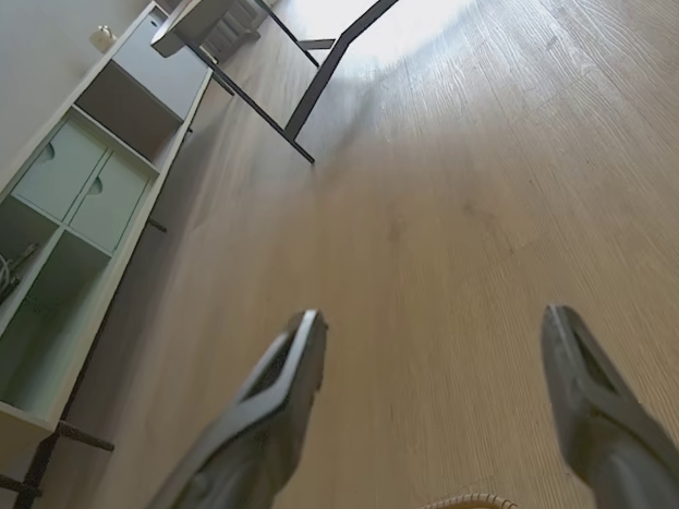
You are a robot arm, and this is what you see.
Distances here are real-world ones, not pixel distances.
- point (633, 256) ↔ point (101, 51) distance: 2423 mm.
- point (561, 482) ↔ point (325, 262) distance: 694 mm.
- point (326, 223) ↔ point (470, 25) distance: 612 mm.
